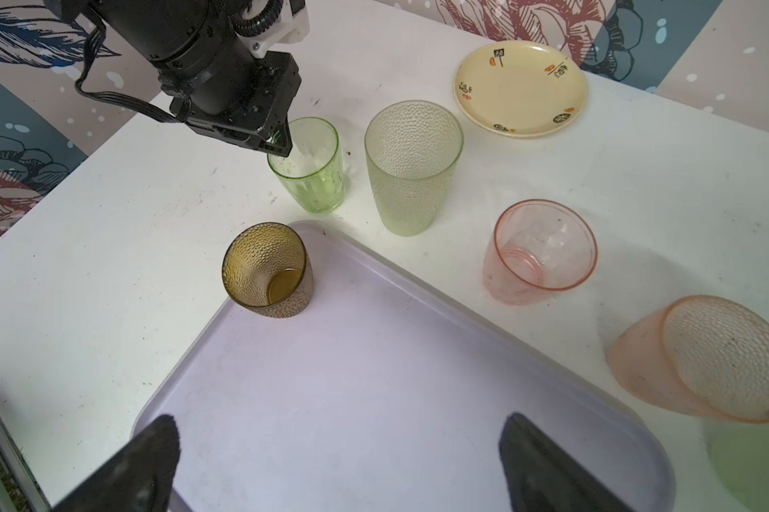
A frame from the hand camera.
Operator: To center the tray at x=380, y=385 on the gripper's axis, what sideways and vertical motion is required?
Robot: 3.5 cm to the right / 15.1 cm down.
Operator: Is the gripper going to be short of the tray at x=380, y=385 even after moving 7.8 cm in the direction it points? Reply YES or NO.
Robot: YES.
